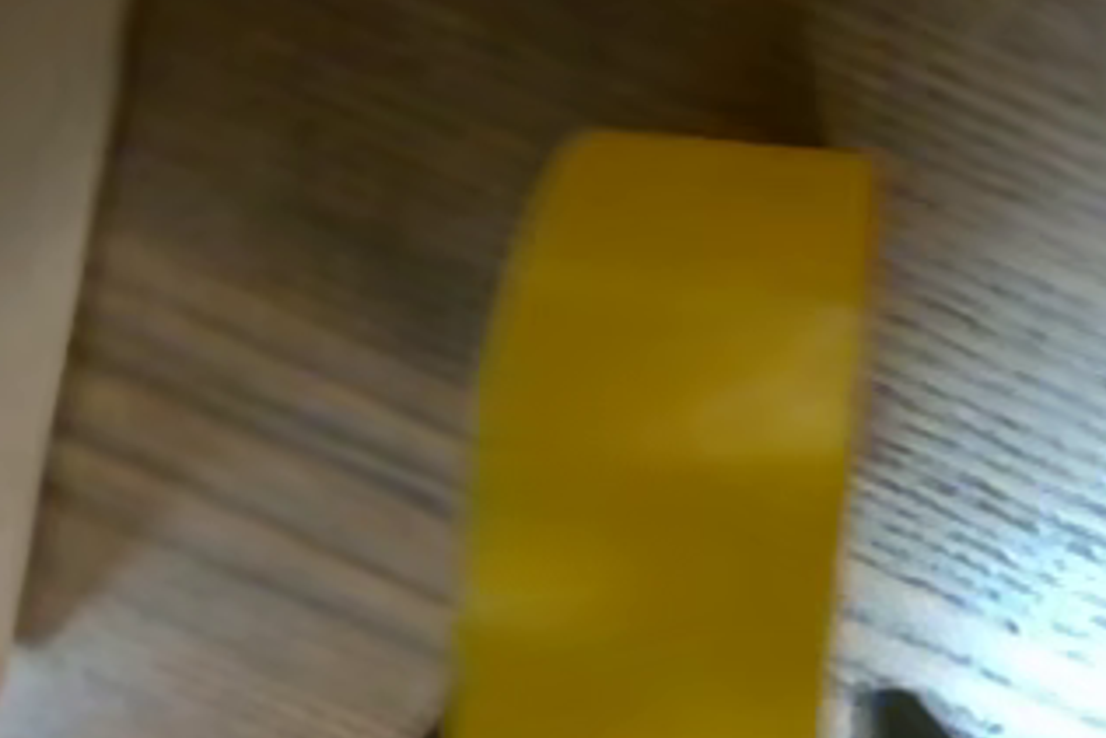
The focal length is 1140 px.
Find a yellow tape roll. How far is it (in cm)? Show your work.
Position in the image: (670, 386)
Edge pixels: (469, 516), (834, 557)
Apparent span = sqrt((834 - 469)^2 + (557 - 516)^2) = 367 px
Real span: about 2.1 cm
Depth = focal length * real span / apparent span = 1140 * 2.1 / 367 = 6.5 cm
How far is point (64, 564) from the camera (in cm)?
13.4
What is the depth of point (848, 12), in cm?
9.1
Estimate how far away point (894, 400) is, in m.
0.11
